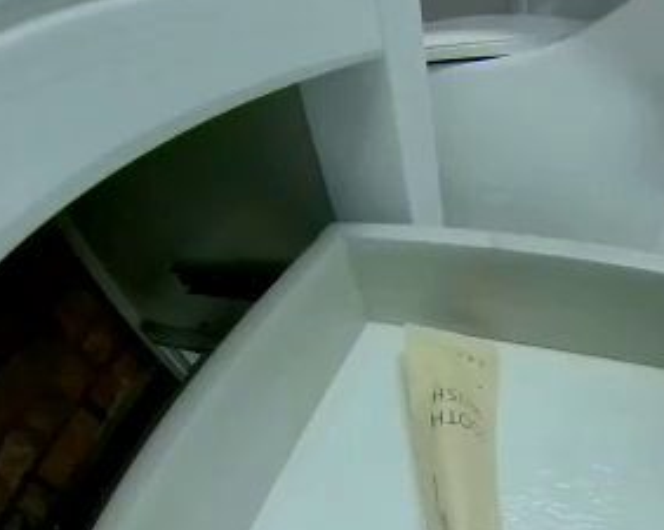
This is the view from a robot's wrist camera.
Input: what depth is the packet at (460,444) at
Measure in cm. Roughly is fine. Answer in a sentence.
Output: The distance from the camera to the packet at (460,444) is 13 cm.
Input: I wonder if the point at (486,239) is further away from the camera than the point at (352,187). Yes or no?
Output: No.
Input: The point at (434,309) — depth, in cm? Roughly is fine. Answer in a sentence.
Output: The point at (434,309) appears at a camera distance of 18 cm.
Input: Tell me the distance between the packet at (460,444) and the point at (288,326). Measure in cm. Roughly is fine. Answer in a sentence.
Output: The segment joining the packet at (460,444) and the point at (288,326) has a length of 9 cm.
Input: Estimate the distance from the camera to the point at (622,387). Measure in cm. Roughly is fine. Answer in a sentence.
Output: The distance between the camera and the point at (622,387) comes out to 12 cm.
